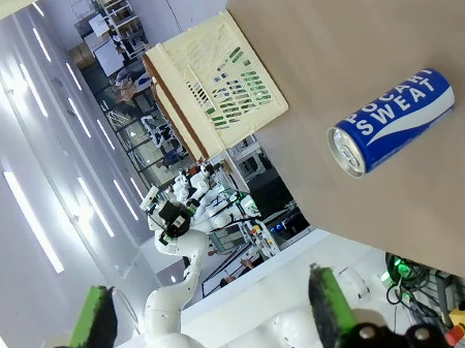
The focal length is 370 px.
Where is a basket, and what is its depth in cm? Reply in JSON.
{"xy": [217, 93], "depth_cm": 72.7}
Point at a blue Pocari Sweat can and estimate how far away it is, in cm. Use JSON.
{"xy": [389, 122], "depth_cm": 29.6}
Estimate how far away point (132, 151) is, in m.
5.930
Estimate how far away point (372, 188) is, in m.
0.594
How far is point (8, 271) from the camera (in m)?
2.462
